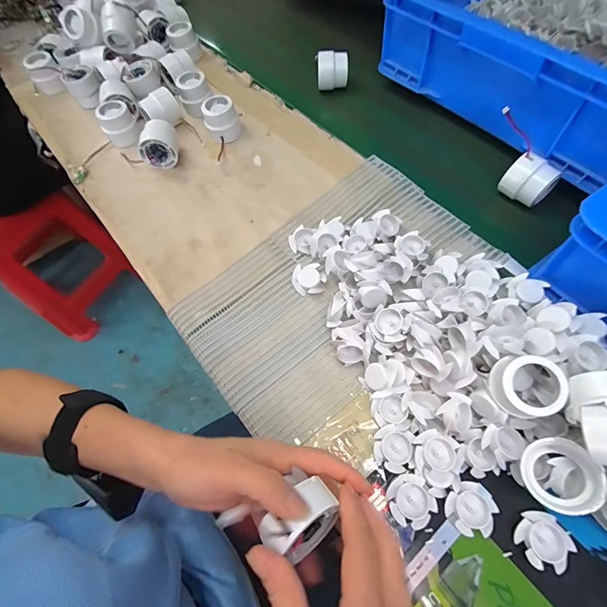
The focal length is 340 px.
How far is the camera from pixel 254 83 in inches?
23.72

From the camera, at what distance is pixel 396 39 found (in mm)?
514

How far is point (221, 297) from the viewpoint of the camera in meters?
0.417

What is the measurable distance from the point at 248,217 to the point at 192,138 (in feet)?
0.639

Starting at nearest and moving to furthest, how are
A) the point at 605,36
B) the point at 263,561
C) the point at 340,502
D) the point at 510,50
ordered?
the point at 263,561
the point at 340,502
the point at 510,50
the point at 605,36

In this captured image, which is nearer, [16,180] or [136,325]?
[16,180]

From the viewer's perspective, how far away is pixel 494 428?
1.005ft

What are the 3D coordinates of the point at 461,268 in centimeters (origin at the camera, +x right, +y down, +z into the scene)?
(18.0, -4.0, 38.8)

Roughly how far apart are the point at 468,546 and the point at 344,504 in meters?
0.146

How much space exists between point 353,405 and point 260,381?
101 millimetres

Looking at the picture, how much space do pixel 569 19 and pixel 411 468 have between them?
2.184 feet

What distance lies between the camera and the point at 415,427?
33.0cm

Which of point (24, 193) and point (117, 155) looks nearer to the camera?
point (117, 155)

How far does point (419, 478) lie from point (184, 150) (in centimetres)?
55.2

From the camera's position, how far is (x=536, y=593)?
10.68 inches

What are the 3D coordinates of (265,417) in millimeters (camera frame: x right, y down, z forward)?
(-39, 117, 348)

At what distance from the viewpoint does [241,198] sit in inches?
19.17

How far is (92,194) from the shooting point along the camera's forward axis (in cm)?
51.7

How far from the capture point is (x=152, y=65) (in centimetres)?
56.6

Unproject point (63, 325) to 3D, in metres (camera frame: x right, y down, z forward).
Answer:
(-0.862, 0.077, 1.223)

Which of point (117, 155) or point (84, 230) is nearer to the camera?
point (117, 155)

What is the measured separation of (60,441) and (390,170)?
482mm

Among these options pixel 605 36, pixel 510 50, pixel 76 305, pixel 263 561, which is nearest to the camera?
pixel 263 561
